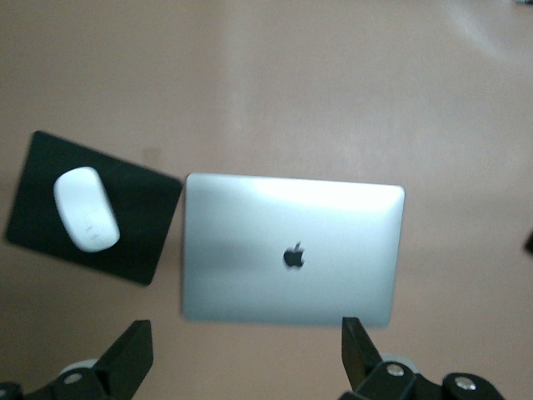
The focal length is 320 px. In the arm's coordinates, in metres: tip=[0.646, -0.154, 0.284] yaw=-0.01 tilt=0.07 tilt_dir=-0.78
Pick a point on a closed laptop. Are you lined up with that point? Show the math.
Closed laptop: at (291, 247)
Spot straight below the gripper: (251, 220)
Error right in the picture ≈ 0.056 m
Error up in the picture ≈ -0.041 m
Picture right, in the arm's axes = (cos(yaw), sin(yaw)) = (cos(-0.01), sin(-0.01)) = (1.000, -0.010)
Picture up, in the arm's axes = (-sin(yaw), cos(yaw)) = (0.010, 1.000)
Move = error right × picture right + error up × picture up = 0.056 × (1.000, -0.010) + (-0.041) × (0.010, 1.000) = (0.056, -0.042) m
New position = tip + move = (0.646, -0.154) + (0.056, -0.042) = (0.702, -0.196) m
Distance to move = √(0.056² + (-0.042)²) = 0.070 m
Lined up (within 0.02 m)? 0.070 ≥ 0.02, so no
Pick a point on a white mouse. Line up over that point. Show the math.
White mouse: at (86, 208)
Spot straight below the gripper: (251, 220)
Error right in the picture ≈ -0.214 m
Error up in the picture ≈ 0.024 m
Picture right, in the arm's axes = (cos(yaw), sin(yaw)) = (cos(-0.01), sin(-0.01)) = (1.000, -0.010)
Picture up, in the arm's axes = (-sin(yaw), cos(yaw)) = (0.010, 1.000)
Move = error right × picture right + error up × picture up = -0.214 × (1.000, -0.010) + 0.024 × (0.010, 1.000) = (-0.214, 0.026) m
New position = tip + move = (0.646, -0.154) + (-0.214, 0.026) = (0.432, -0.128) m
Distance to move = √((-0.214)² + 0.026²) = 0.216 m
Lined up to begin with (within 0.02 m)? 0.216 ≥ 0.02, so no
